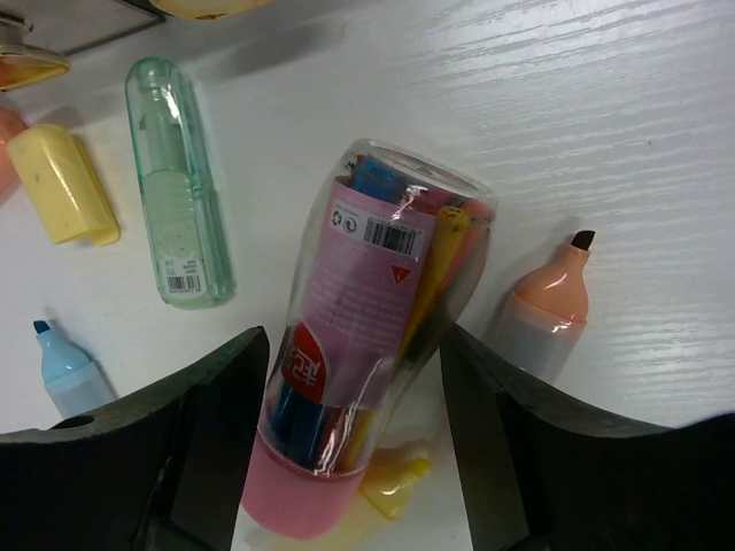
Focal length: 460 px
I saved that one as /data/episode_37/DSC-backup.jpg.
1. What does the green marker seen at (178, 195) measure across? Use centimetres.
2.7 centimetres
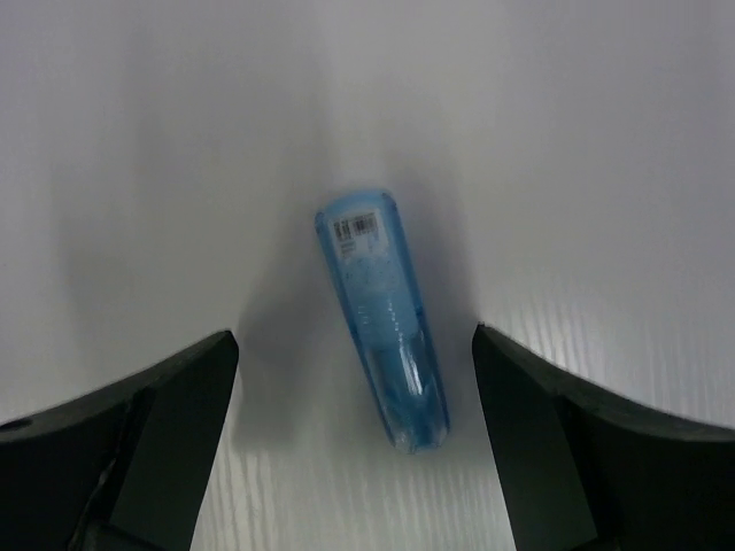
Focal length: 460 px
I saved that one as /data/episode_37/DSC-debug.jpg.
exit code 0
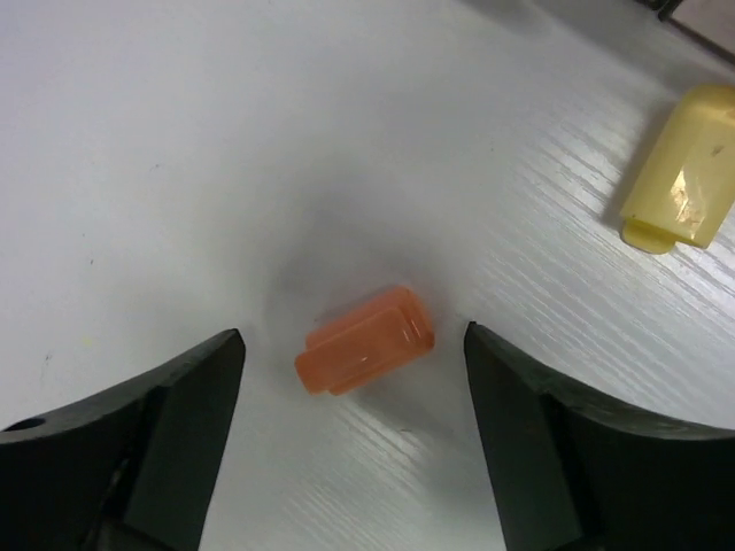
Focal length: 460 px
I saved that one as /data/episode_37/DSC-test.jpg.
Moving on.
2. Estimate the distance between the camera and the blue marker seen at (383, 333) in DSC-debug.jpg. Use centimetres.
14.1 centimetres
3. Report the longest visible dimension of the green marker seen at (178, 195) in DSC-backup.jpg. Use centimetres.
8.8 centimetres
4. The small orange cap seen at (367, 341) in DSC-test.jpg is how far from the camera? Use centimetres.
15.1 centimetres
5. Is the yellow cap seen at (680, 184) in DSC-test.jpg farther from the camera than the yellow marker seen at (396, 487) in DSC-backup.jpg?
No
